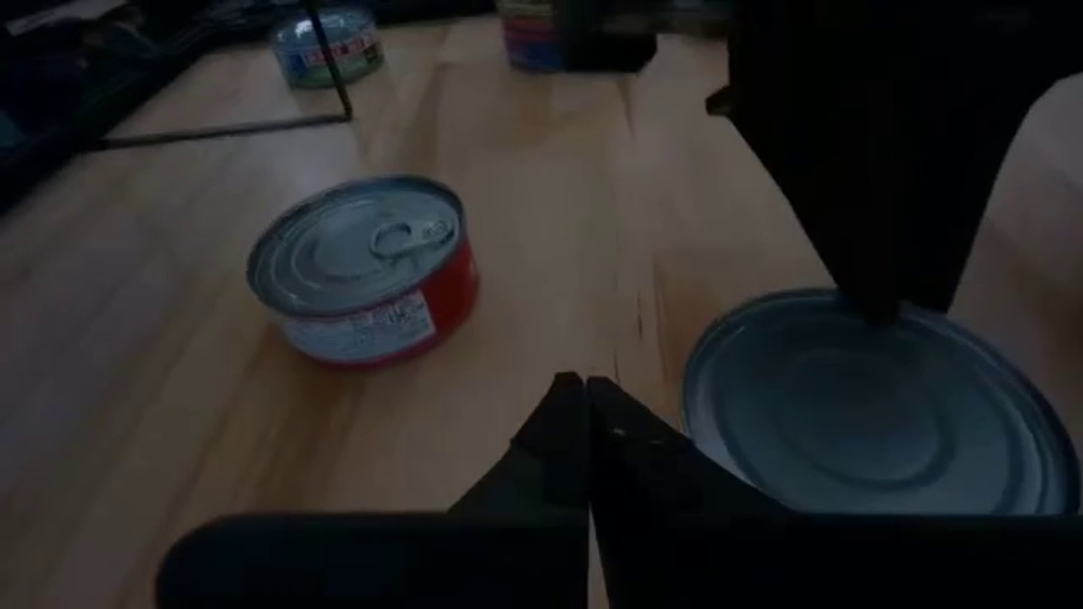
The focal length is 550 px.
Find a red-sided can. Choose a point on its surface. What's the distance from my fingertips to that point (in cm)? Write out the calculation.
Where the fingertips would meet: at (595, 406), depth ≈ 11.0 cm
Red-sided can: at (366, 269), depth ≈ 20.2 cm
Forward = object depth - fingertip depth = 20.2 - 11.0 = 9.2 cm
Right of the fingertips ≈ -7.6 cm
Down from the fingertips ≈ -3.4 cm
Straight-line distance = sqrt(forward^2 + right^2 + down^2) = sqrt(9.2^2 + (-7.6)^2 + (-3.4)^2) = 12.4 cm
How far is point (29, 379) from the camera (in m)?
0.222
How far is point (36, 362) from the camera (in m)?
0.230
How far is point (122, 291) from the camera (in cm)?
25.9
